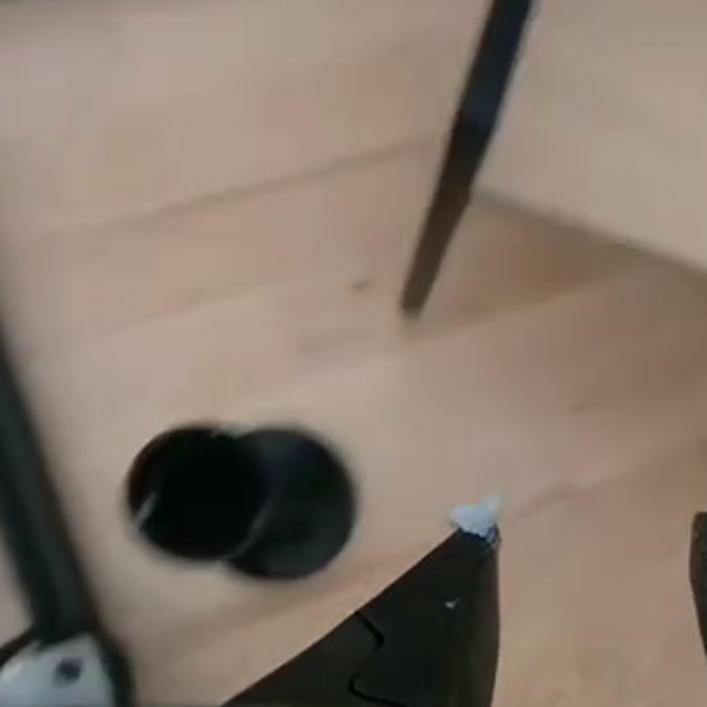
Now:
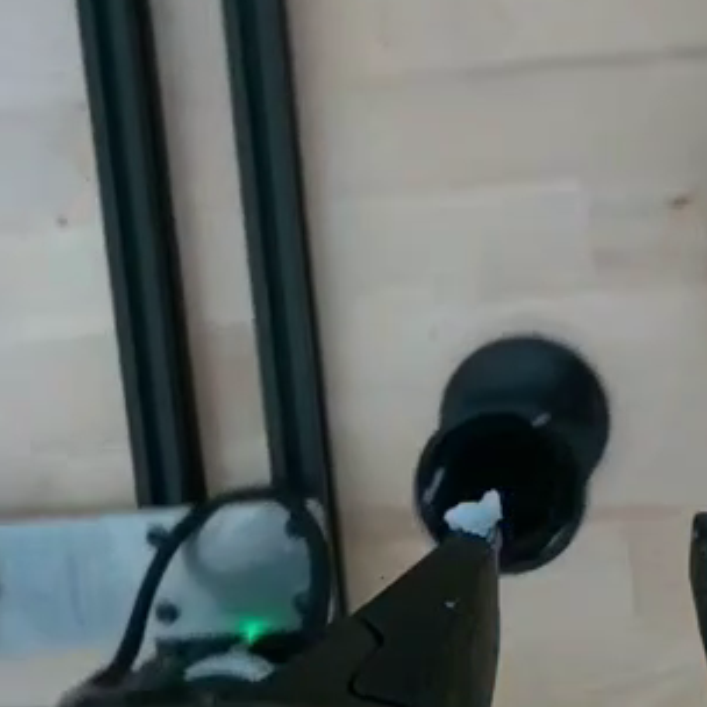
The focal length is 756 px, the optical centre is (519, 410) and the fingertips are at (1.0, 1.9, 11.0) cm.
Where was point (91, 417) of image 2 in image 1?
out of view
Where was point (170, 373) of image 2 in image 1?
out of view
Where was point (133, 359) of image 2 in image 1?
out of view
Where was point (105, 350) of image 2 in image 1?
out of view
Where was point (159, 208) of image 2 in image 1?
out of view
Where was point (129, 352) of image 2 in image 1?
out of view
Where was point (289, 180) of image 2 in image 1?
out of view
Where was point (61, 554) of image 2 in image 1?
out of view
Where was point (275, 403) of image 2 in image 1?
[19, 555]
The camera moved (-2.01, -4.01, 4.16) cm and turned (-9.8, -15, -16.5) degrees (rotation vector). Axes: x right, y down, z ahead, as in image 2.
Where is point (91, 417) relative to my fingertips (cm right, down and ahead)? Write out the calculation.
Same point in image 1: out of view, so can't triangulate
Estimated depth ~ 29.7 cm
Right of the camera ~ -17.0 cm
Down from the camera ~ 0.3 cm
From the fingertips = (right, down, depth) - fingertips = (-17.0, 0.3, 29.7) - (1.0, 1.9, 11.0) = (-18.0, -1.6, 18.7) cm
Between the fingers? no
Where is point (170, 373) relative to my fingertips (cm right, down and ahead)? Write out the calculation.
Same point in image 1: out of view, so can't triangulate
Estimated depth ~ 29.1 cm
Right of the camera = (x - centre x) * depth / focal length = (170 - 519) * 29.1 / 756 = -13.4 cm
Down from the camera = (y - centre y) * depth / focal length = (373 - 410) * 29.1 / 756 = -1.4 cm
From the fingertips = (right, down, depth) - fingertips = (-13.4, -1.4, 29.1) - (1.0, 1.9, 11.0) = (-14.4, -3.3, 18.1) cm
Between the fingers? no
